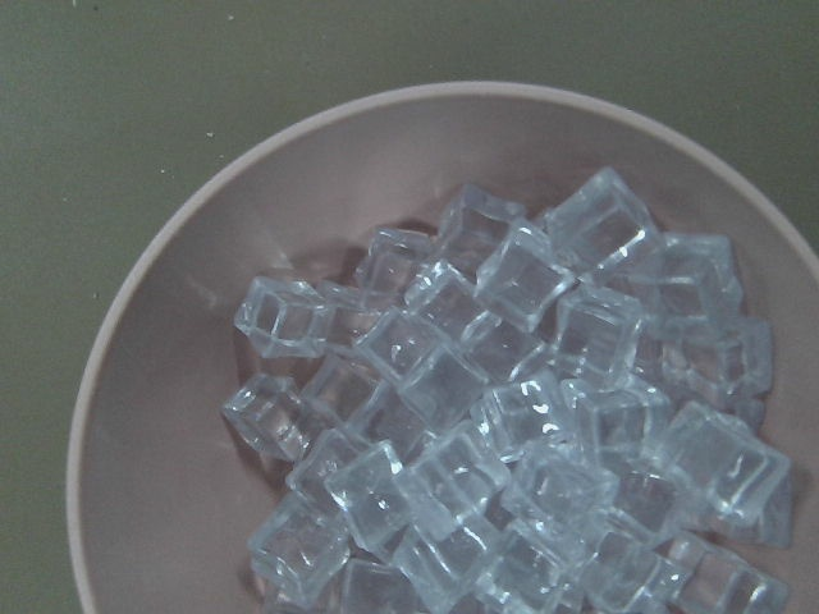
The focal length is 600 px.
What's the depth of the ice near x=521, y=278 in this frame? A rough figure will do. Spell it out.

One hundred eighty-one millimetres.

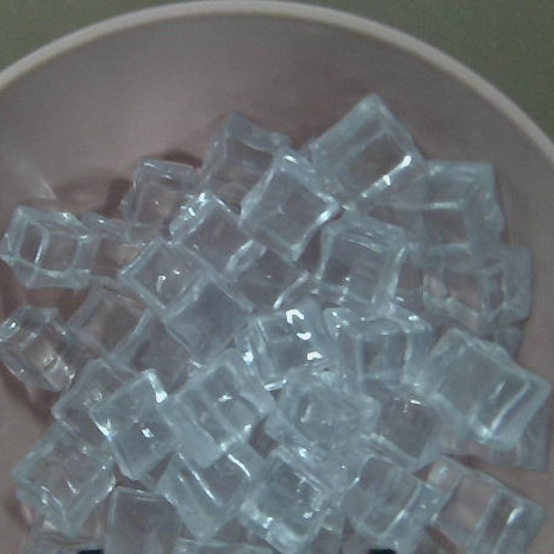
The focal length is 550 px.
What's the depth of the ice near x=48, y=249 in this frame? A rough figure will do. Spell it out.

One hundred seventy-three millimetres.

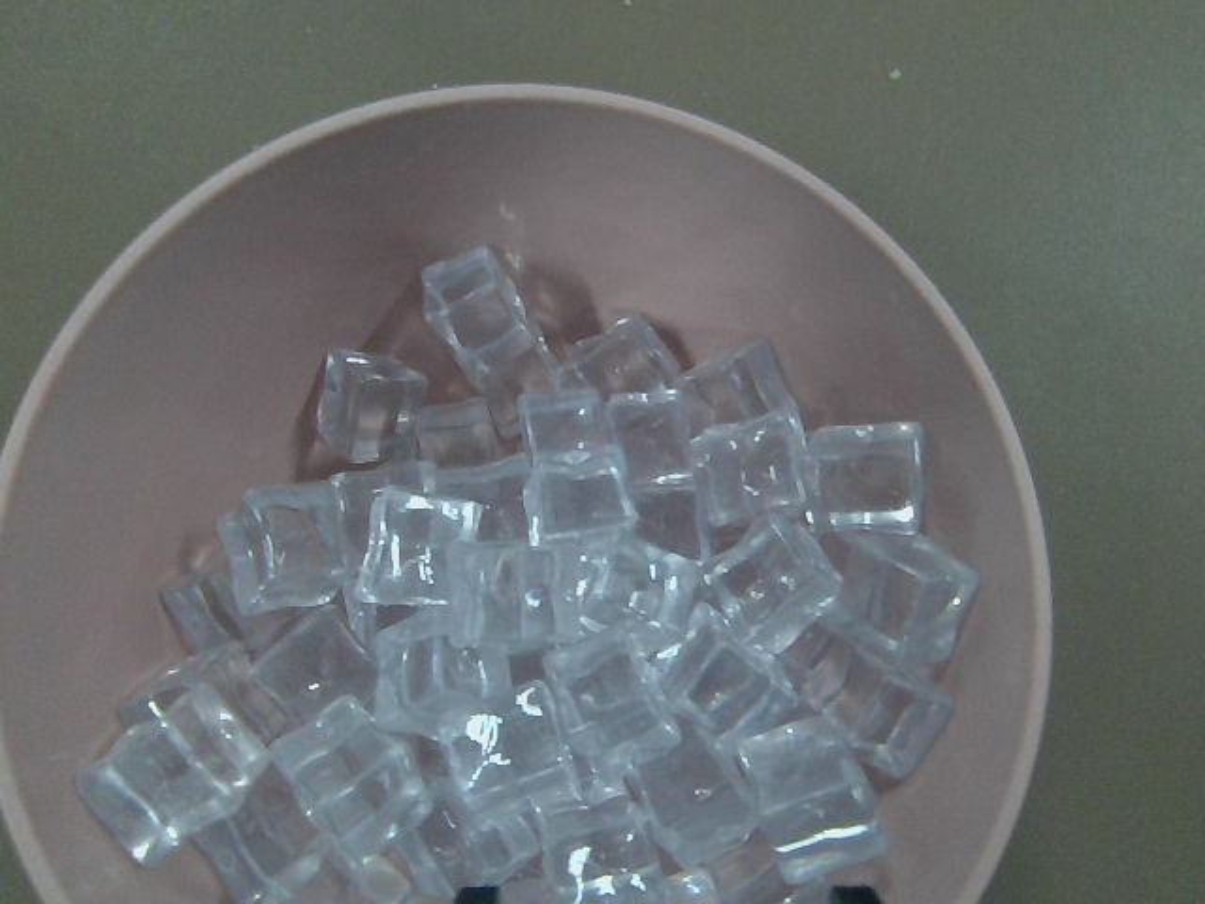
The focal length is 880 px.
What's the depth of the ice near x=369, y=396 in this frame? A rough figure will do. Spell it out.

Two hundred twelve millimetres.

